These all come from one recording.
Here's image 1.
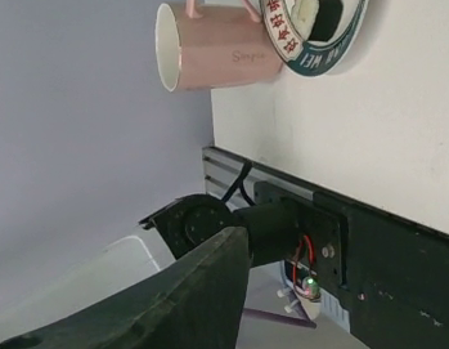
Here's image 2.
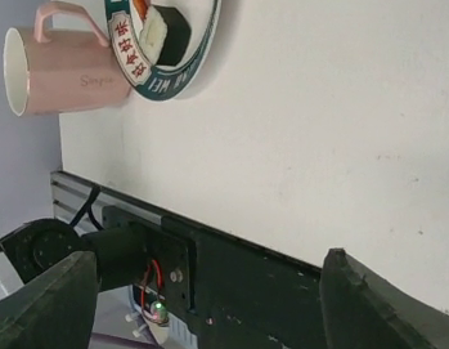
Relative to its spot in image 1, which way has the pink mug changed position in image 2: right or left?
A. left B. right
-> A. left
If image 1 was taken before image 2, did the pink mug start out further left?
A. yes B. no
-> B. no
